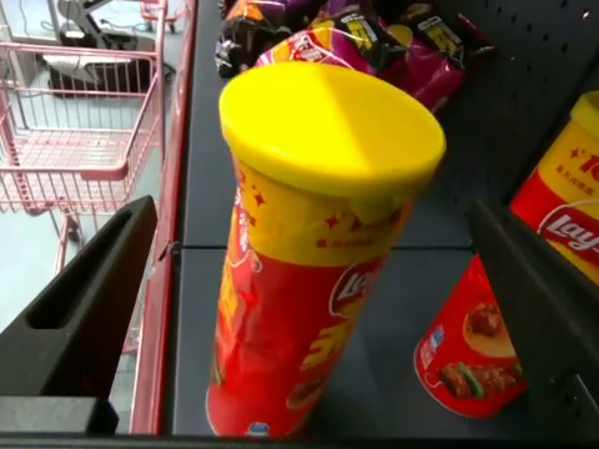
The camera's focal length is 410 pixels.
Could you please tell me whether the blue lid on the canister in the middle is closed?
The lid on the middle canister is closed, but it is yellow rather than blue.

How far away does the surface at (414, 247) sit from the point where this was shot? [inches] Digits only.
16

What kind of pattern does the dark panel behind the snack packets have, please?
Rows of small holes

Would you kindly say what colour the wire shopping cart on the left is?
Pink

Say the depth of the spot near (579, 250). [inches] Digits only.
7

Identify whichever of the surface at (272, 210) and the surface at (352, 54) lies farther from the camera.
surface at (352, 54)

